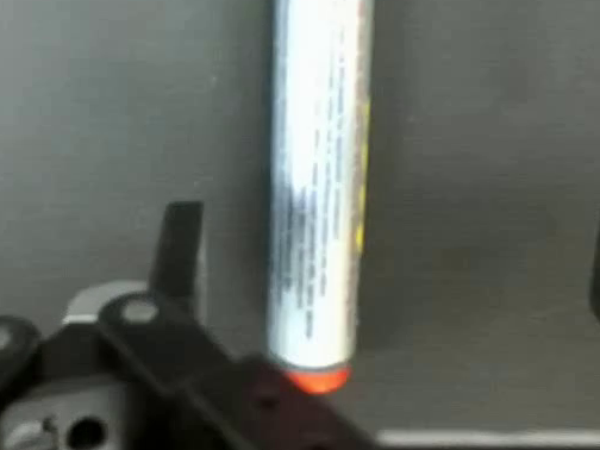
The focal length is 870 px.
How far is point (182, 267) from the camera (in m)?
0.134
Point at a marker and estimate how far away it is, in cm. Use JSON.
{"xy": [318, 133], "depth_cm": 16.4}
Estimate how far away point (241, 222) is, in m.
0.188
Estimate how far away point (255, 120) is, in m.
0.180
